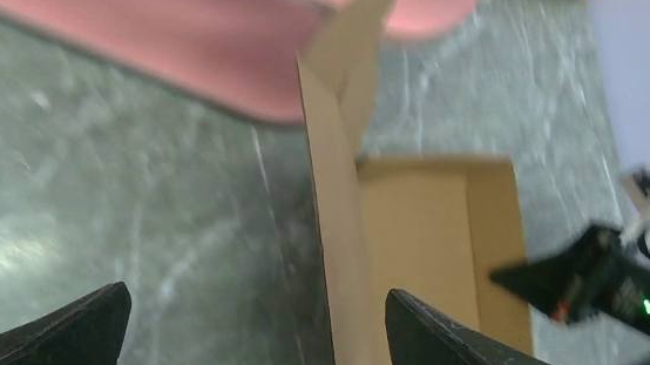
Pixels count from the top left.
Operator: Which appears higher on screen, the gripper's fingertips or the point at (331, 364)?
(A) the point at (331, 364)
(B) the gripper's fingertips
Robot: B
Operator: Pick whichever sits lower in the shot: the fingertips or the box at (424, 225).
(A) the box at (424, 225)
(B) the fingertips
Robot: B
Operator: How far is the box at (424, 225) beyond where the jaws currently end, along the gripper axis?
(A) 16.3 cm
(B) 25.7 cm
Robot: B
